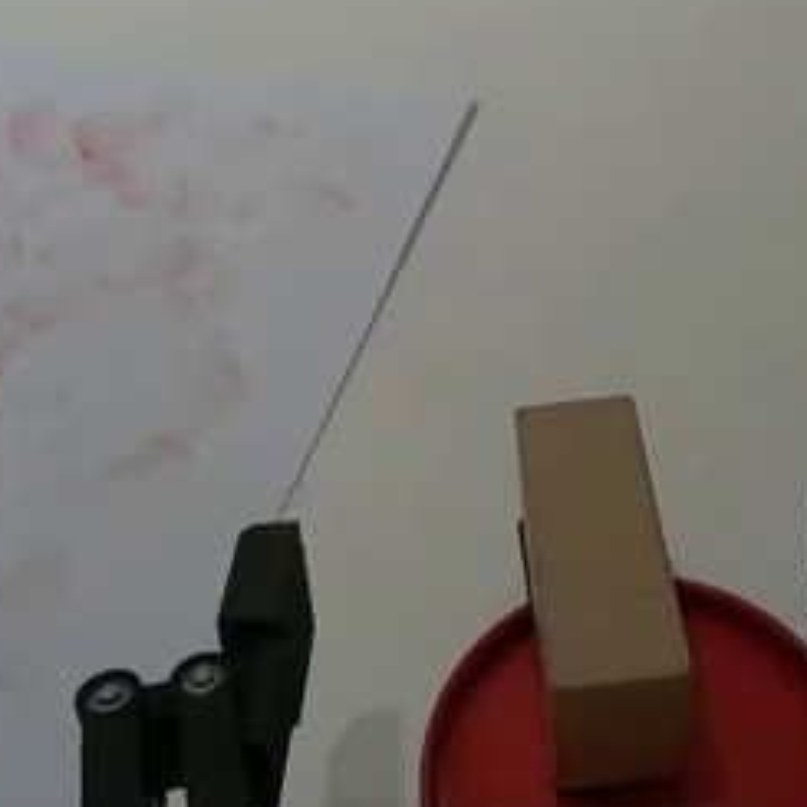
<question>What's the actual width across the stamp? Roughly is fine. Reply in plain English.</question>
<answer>My estimate is 19 mm.</answer>
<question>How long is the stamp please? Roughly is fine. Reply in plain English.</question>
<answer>Around 55 mm long.</answer>
